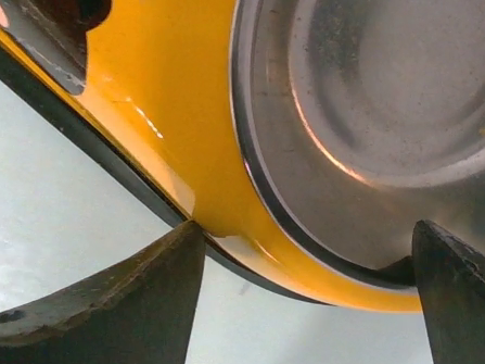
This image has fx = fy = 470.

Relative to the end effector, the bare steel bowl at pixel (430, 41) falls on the right.
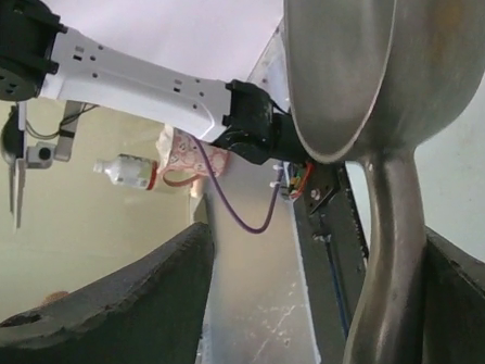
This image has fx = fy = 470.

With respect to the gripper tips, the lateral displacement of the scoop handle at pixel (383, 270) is 0.018 meters right.
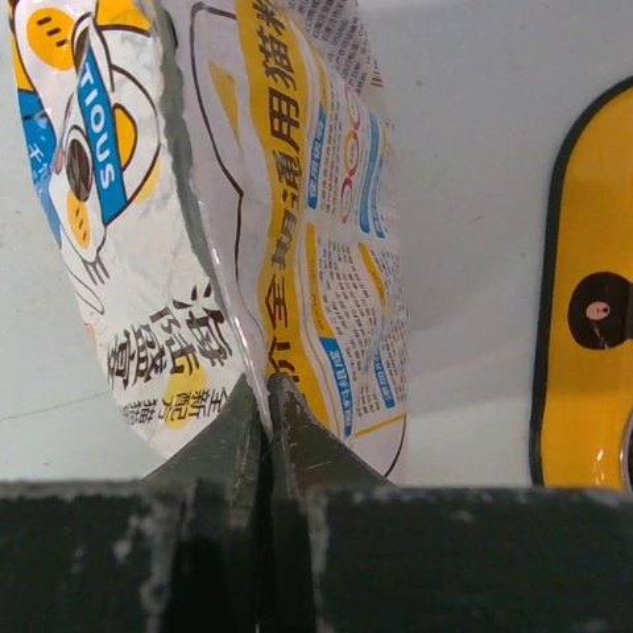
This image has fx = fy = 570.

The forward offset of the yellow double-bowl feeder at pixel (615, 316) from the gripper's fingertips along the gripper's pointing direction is 0.148 meters.
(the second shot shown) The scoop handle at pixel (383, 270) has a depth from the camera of 0.109 meters.
